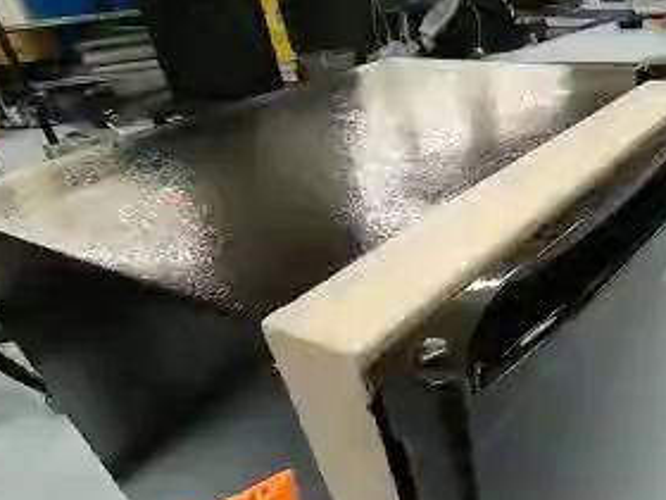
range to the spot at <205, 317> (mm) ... 258
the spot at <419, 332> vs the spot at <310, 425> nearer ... spot at <419, 332>
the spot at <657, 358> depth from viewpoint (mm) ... 331
